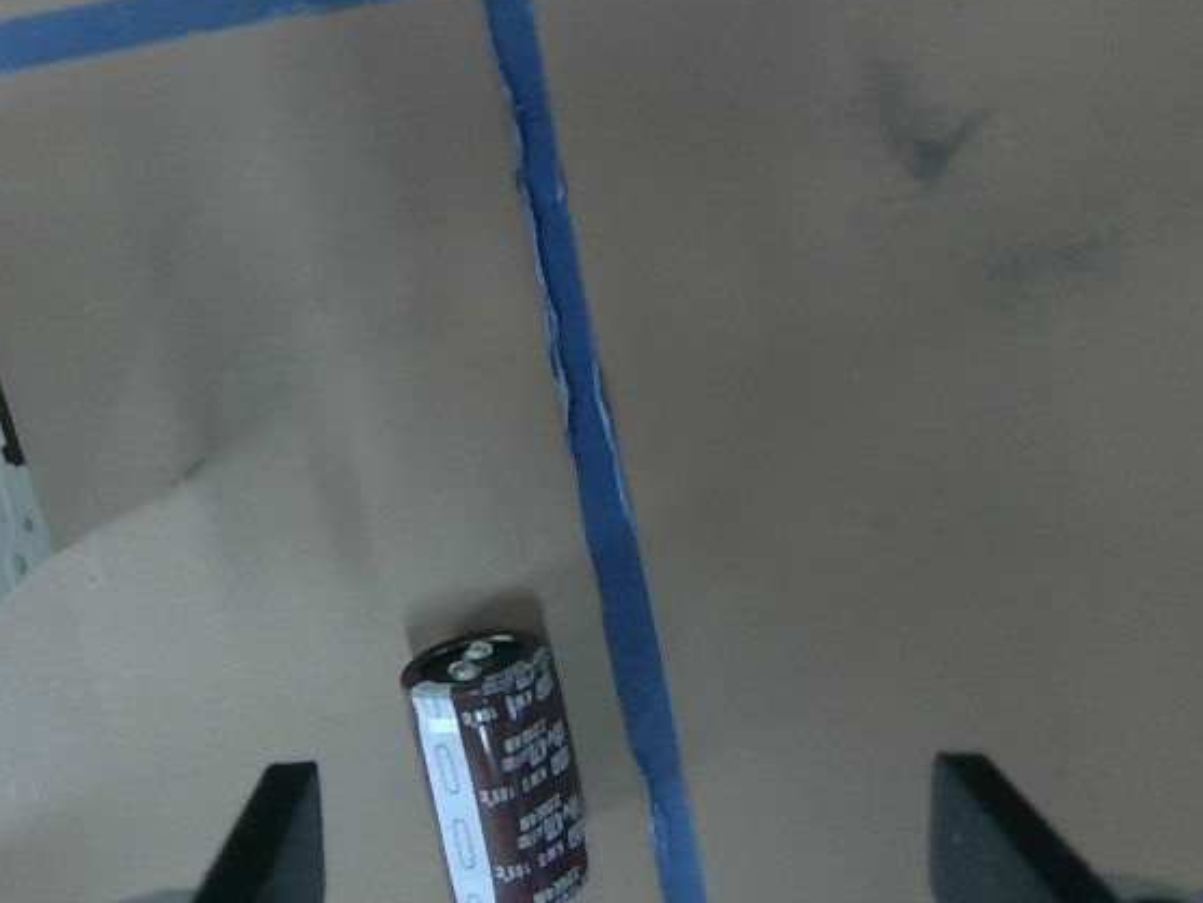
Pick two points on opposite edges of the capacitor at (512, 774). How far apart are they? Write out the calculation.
True size ≈ 2.9 cm
Opposite edges: (433, 794), (574, 760)
Apparent size = √((574 − 433)² + (794 − 760)²) = 145 px
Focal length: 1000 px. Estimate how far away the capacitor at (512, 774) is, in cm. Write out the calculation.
Distance from the camera = focal length × true size ÷ apparent size = 1000 × 2.9 ÷ 145 = 20.0 cm
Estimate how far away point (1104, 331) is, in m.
0.209
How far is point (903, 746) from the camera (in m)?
0.223
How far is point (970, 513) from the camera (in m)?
0.215
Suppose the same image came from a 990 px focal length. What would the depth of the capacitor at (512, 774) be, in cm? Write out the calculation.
Distance from the camera = focal length × true size ÷ apparent size = 990 × 2.9 ÷ 145 = 19.8 cm
